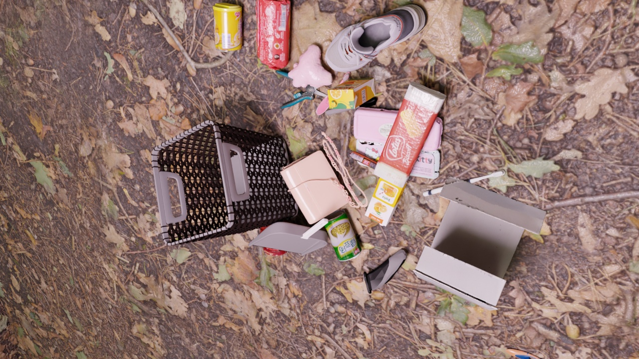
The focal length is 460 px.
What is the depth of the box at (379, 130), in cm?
102.9
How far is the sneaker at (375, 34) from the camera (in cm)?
92.8
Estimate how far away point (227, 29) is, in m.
1.071
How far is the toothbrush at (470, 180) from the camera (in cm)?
100.3
